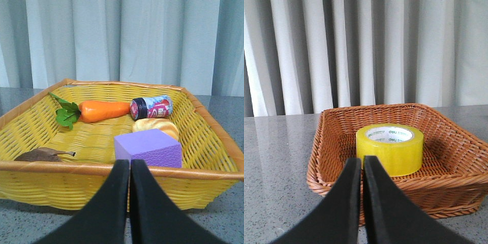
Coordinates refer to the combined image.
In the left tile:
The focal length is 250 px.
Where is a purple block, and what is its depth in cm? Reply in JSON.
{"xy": [147, 147], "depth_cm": 26.2}
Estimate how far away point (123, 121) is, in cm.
50.5
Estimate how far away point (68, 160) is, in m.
0.342
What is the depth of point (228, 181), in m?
0.219
